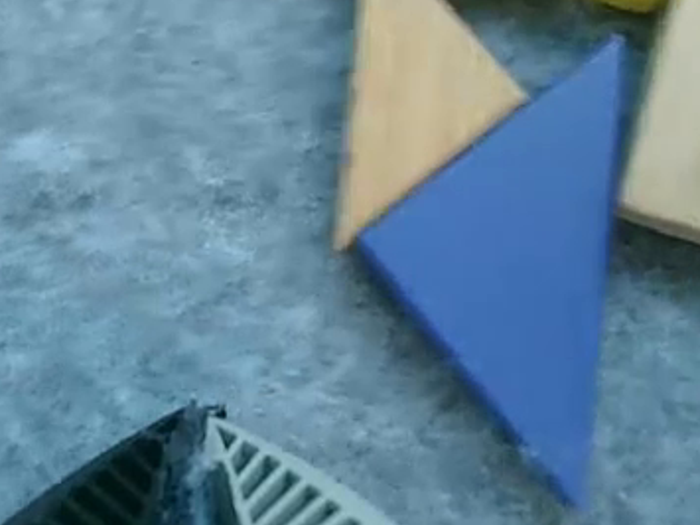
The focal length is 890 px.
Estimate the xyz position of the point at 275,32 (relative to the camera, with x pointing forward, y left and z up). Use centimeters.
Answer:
(13.7, 1.2, 3.5)

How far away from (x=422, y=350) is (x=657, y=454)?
0.04 metres

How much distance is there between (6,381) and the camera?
0.13 metres

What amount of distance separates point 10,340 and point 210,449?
38 mm

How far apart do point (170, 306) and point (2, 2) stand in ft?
0.18

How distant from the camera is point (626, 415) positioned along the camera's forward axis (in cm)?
13.3

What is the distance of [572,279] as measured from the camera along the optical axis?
0.413 ft

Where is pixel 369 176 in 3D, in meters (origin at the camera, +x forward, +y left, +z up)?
(0.127, -0.003, 0.012)

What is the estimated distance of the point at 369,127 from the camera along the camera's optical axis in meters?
0.13

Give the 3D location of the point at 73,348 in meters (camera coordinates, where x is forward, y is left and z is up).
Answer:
(0.132, 0.042, -0.013)

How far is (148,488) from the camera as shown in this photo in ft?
0.36

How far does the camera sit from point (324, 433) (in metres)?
0.13

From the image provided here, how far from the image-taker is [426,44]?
0.423 feet

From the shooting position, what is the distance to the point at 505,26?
5.45 inches

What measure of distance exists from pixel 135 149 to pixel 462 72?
0.05 m

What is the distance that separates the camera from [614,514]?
131mm

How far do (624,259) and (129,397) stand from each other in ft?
0.25

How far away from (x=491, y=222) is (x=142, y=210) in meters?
0.05
